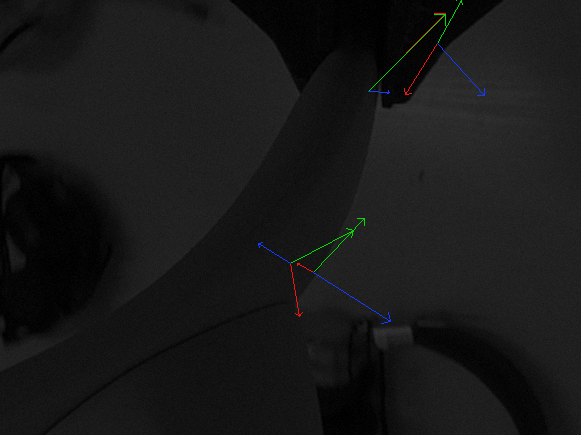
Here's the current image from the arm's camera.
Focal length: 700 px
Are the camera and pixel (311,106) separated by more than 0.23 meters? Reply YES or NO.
NO
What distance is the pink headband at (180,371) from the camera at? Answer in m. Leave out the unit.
0.093
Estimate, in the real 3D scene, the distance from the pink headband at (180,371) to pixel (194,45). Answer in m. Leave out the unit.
0.487
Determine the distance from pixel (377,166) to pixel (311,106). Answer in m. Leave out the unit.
0.362
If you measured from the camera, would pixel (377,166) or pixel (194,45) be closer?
pixel (377,166)
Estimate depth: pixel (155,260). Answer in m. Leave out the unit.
0.609
